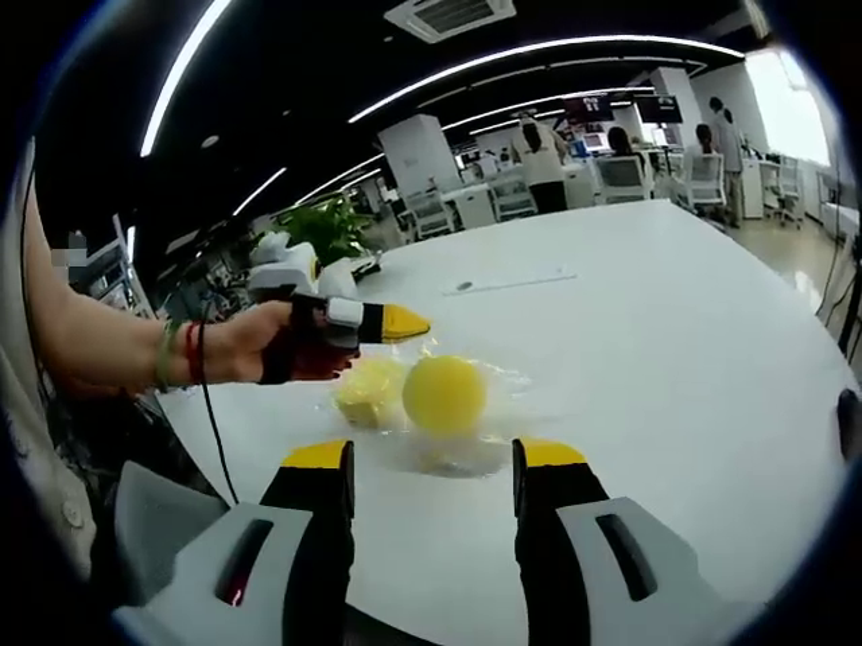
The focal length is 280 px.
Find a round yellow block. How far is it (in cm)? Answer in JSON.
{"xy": [445, 393], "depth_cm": 25.9}
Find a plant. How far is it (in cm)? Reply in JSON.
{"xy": [327, 222], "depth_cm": 77.2}
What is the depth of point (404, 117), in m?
4.811
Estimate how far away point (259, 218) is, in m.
5.142
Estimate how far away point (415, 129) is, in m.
4.905
